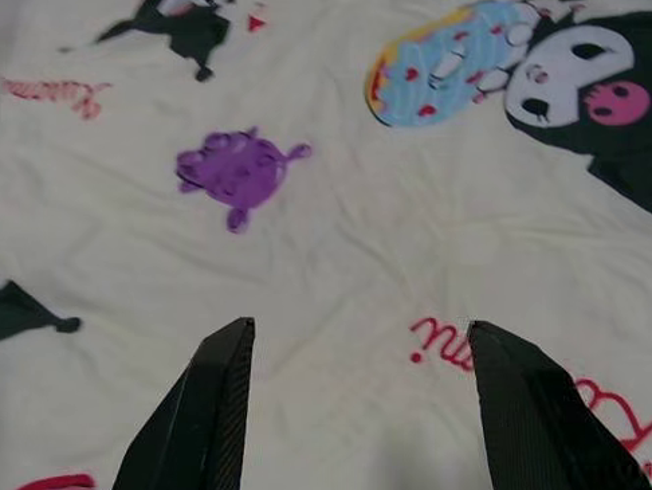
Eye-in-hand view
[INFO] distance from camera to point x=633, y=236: 13.4 inches
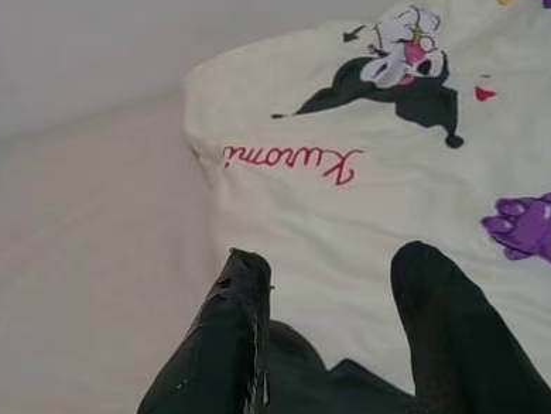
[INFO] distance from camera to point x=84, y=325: 22.4 inches
